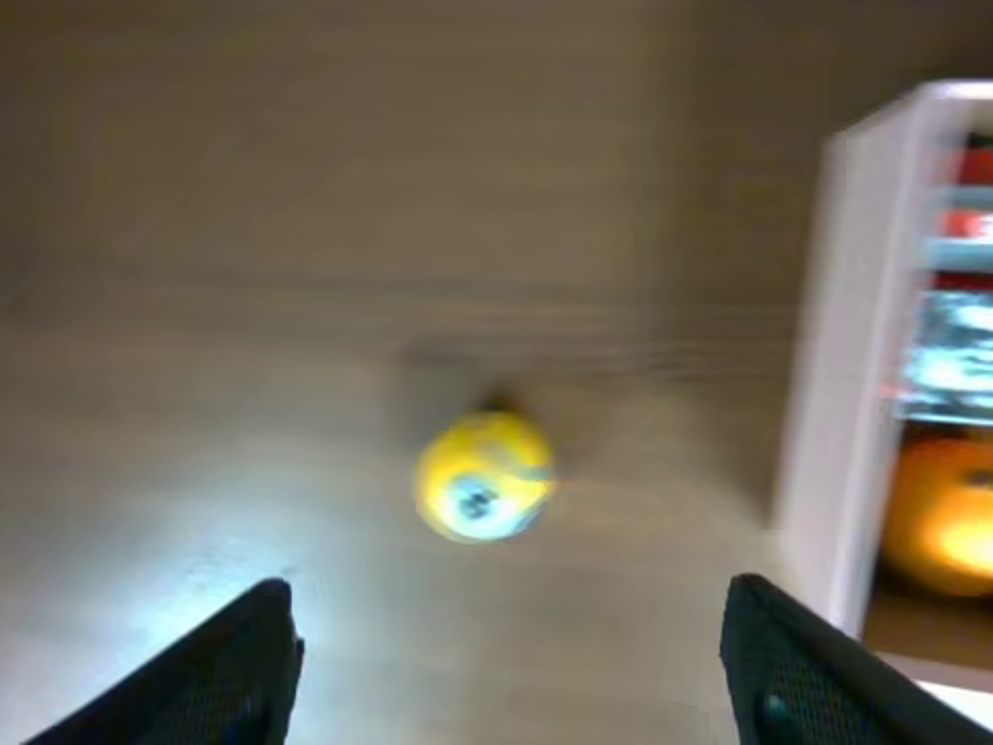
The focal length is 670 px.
To pick up the yellow toy at 485,464, how wide is it across?
[1] 120 mm
[2] 63 mm
2
depth from camera for the yellow toy at 485,464
[1] 195 mm
[2] 290 mm
2
